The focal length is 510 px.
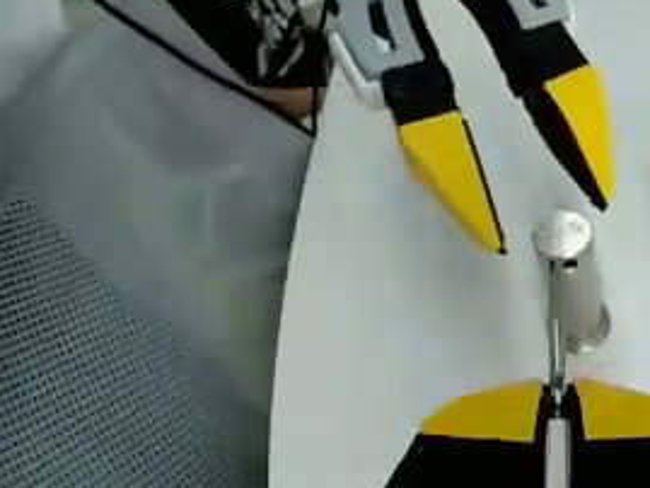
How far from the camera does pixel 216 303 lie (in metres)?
0.296

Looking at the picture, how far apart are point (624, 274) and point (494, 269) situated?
60 millimetres

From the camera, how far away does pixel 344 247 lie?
0.282 m

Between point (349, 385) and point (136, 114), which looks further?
point (136, 114)

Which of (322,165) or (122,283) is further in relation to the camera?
(322,165)

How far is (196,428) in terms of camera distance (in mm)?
255

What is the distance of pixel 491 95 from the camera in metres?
0.313

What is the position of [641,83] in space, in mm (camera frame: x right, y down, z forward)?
(189, -98, 259)

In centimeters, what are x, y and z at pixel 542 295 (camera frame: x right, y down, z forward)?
(9.2, 2.4, 20.7)

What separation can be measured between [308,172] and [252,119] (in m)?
0.054

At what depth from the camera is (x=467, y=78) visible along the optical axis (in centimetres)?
33.6

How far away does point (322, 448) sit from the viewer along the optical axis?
8.35 inches

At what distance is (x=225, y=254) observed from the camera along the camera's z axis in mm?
309

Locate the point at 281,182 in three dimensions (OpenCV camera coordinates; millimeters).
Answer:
(-30, -39, 345)

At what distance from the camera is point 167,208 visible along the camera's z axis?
11.65 inches

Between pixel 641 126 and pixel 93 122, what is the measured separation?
1.029ft

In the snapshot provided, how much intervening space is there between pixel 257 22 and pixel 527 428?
2.647 feet

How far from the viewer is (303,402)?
0.758ft

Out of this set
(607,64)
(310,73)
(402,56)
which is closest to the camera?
(402,56)

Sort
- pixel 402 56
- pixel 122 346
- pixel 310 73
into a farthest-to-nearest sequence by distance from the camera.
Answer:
pixel 310 73 → pixel 122 346 → pixel 402 56

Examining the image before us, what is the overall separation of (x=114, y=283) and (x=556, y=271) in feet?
0.717

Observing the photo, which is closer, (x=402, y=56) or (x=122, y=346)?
(x=402, y=56)

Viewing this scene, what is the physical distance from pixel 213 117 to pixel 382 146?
0.114m
